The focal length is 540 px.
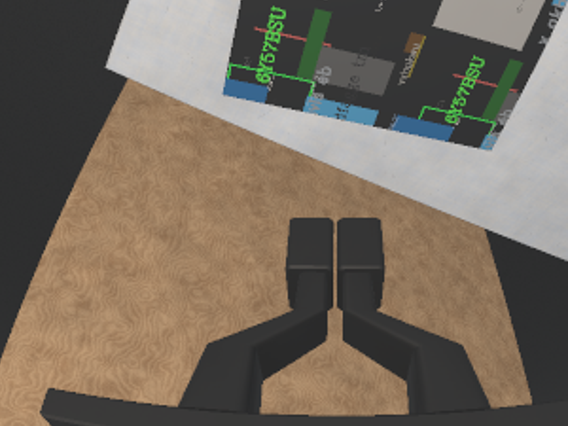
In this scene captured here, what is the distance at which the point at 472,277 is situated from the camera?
1.00 m

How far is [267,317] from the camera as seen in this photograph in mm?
736

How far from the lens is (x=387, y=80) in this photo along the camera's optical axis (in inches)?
13.99

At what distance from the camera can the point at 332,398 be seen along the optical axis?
0.69 meters

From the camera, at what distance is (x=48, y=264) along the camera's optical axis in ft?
2.05

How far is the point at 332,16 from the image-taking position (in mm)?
323

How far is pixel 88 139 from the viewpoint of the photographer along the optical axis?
52.19 inches

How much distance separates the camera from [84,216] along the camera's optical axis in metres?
0.69

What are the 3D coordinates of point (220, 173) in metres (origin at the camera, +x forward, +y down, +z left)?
(0.874, -0.063, 0.103)

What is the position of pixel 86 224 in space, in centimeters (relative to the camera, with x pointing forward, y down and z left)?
(68.8, 2.1, 26.2)

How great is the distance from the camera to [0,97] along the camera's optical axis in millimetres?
1247

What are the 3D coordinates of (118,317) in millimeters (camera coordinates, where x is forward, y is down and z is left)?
(629, 130, 200)
